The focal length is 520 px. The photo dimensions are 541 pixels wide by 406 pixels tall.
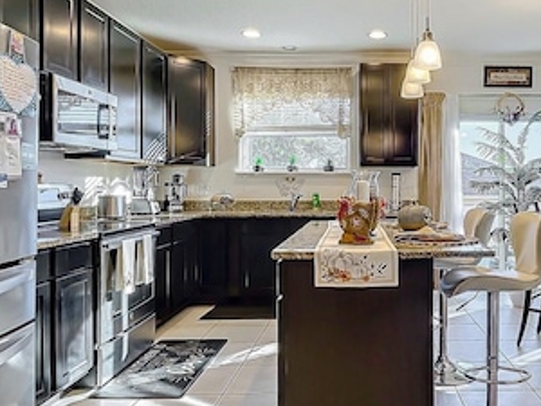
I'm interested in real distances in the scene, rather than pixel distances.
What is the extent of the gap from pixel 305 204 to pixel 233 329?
5.85 ft

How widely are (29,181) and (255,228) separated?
2929 millimetres

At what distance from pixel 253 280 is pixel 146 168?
158 cm

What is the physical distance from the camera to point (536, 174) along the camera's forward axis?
199 inches

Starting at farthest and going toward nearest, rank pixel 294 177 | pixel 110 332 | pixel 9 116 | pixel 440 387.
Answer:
1. pixel 294 177
2. pixel 110 332
3. pixel 440 387
4. pixel 9 116

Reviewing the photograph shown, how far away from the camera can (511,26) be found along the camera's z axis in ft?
14.0

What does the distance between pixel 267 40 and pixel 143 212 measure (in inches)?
79.1

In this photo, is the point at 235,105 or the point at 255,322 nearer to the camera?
the point at 255,322

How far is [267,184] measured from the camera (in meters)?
5.82

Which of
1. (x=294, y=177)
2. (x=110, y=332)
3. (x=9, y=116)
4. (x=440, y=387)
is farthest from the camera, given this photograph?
(x=294, y=177)

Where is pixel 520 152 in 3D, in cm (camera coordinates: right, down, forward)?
(275, -56, 529)

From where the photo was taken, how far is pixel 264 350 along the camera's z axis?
377 cm

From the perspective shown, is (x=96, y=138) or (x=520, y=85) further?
(x=520, y=85)

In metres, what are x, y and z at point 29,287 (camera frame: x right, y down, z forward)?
(-0.94, 0.34, 2.34)

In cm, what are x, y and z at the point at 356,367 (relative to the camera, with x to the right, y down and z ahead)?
(36, 66, 209)

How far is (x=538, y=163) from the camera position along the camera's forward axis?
5237mm

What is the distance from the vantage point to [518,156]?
5.30 metres

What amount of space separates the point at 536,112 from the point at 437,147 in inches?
48.2

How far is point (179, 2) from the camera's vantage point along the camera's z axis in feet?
13.9

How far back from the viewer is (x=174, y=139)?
17.5ft

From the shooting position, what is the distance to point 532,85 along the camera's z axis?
530 cm

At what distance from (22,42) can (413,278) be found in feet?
5.99

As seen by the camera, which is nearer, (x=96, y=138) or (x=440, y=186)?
(x=96, y=138)
